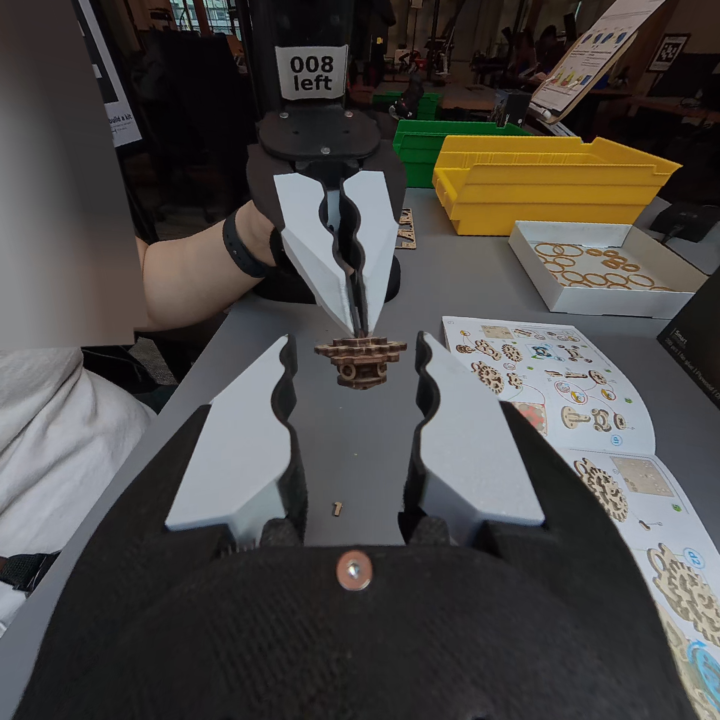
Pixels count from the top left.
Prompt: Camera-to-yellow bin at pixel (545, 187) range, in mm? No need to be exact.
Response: Approximately 430 millimetres.

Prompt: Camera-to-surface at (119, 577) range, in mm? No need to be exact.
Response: Approximately 53 millimetres.

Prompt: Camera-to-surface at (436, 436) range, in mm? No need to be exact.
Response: Approximately 80 millimetres.

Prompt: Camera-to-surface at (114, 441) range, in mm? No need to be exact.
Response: Approximately 273 millimetres.

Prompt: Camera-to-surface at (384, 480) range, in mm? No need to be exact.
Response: Approximately 208 millimetres.

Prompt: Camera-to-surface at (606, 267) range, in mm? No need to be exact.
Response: Approximately 416 millimetres.

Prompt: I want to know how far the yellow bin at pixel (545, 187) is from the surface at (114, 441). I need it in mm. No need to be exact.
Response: About 603 millimetres.

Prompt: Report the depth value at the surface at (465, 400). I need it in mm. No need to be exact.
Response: Roughly 92 millimetres from the viewpoint.

